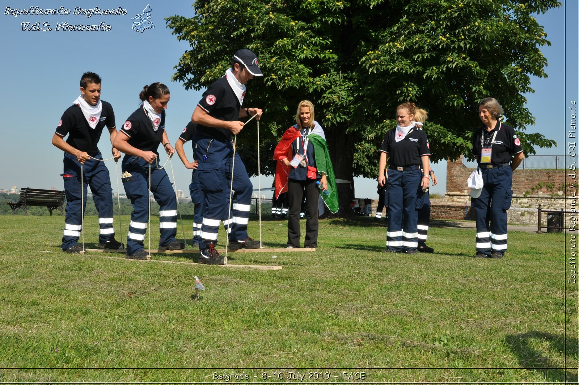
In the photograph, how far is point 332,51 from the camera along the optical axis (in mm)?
20141

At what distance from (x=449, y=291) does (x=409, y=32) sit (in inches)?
568

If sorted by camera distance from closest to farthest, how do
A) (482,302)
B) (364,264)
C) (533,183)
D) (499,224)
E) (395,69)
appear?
(482,302), (364,264), (499,224), (395,69), (533,183)

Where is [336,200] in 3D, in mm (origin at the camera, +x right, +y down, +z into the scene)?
(751, 134, 8695)

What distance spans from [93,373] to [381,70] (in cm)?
1598

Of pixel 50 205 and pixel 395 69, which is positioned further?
pixel 50 205

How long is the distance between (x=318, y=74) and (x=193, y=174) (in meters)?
12.3

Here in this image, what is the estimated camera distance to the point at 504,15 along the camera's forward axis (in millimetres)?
18531

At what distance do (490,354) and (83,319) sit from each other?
2.68 meters

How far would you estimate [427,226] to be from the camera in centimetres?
913

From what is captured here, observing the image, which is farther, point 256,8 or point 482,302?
point 256,8

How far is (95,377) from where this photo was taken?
277 cm

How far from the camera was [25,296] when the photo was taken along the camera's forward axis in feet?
14.1

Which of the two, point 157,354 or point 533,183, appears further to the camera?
point 533,183

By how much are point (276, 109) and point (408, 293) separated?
51.0 feet

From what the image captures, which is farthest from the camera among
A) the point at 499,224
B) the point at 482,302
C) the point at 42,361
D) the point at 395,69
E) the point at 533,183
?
the point at 533,183

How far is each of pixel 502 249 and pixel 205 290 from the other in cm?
519

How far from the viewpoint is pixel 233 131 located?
6.38 metres

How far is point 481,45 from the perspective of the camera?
56.1ft

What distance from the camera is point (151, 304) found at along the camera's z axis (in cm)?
418

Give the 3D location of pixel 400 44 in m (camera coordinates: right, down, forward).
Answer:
(3.55, -4.71, 17.19)

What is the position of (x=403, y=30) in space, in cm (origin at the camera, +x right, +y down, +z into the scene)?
(378, -536, 1783)

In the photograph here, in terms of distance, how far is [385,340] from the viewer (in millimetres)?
3410
